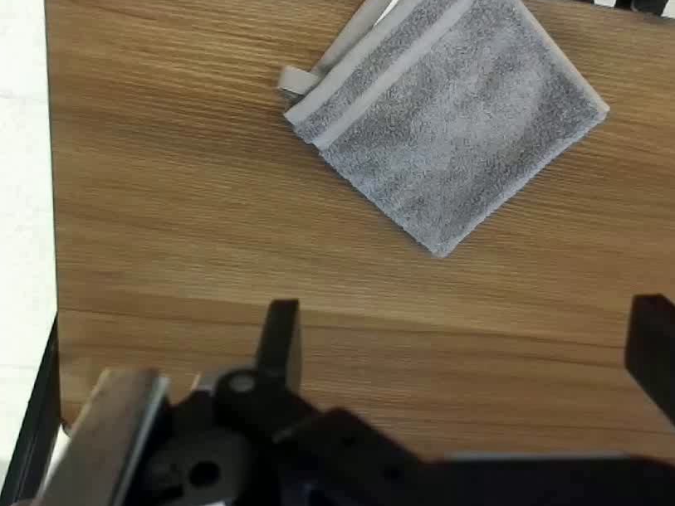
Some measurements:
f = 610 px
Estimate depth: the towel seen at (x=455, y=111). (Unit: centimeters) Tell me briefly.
Looks like 43.2 cm.
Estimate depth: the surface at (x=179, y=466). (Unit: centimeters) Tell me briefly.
Looks like 11.1 cm.
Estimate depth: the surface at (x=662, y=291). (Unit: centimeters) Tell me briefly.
Looks like 51.2 cm.
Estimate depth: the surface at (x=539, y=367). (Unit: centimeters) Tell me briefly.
Looks like 54.5 cm.
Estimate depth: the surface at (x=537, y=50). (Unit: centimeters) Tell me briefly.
Looks like 41.0 cm.
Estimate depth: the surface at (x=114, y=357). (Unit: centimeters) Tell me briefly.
Looks like 53.2 cm.
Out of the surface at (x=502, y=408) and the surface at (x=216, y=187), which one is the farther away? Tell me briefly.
The surface at (x=502, y=408).
